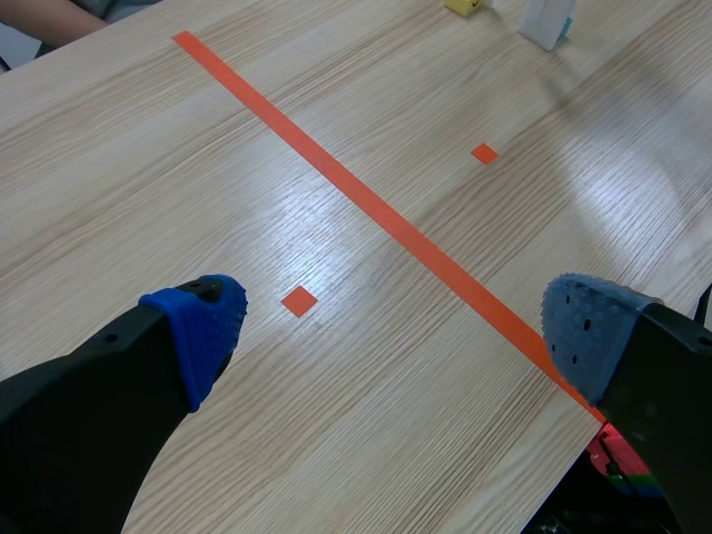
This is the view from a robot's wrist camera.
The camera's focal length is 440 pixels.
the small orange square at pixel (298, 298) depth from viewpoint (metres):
0.332
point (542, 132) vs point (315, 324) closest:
point (315, 324)
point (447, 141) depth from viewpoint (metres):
0.402
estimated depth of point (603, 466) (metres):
0.300
